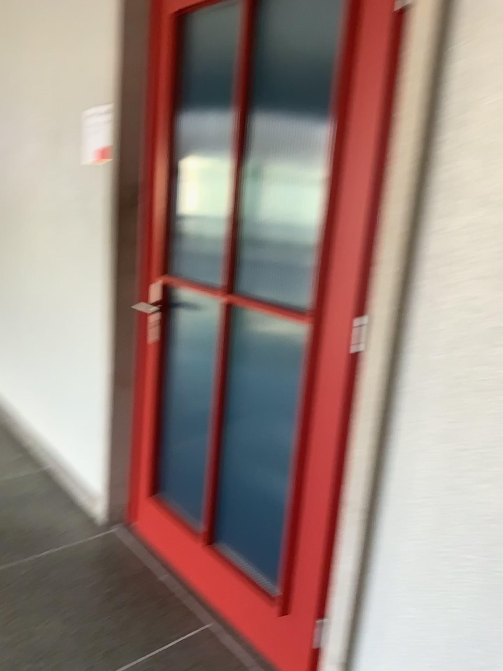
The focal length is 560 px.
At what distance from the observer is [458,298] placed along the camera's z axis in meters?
1.13

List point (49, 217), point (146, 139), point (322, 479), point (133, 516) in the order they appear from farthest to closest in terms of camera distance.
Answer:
point (49, 217) > point (133, 516) > point (146, 139) > point (322, 479)

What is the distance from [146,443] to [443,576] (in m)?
1.33

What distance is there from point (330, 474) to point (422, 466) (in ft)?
1.14

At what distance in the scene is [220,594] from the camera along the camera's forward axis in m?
1.97

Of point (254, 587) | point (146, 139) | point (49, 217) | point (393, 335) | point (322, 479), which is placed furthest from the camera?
point (49, 217)

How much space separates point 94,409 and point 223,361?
0.96 meters

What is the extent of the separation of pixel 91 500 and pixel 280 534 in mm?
1159

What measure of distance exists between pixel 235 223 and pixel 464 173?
78cm

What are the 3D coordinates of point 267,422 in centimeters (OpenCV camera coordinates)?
(5, 27, 173)

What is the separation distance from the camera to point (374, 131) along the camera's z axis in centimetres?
132

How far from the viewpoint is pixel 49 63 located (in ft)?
8.49

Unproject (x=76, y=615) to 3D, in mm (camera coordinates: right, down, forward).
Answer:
(-590, 943, 1871)

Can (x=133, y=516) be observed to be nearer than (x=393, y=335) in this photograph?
No

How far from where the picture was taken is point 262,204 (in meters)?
1.69

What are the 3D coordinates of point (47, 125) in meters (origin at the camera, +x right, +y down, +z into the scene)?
(-0.98, -0.99, 2.67)

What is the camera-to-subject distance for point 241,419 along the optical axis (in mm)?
1837

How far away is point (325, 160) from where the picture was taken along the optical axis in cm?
145

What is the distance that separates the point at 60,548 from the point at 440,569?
1578mm

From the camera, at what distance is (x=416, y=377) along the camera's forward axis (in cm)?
122

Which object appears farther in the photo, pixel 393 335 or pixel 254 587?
pixel 254 587

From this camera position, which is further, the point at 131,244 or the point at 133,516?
the point at 133,516

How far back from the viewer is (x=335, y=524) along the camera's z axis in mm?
1535
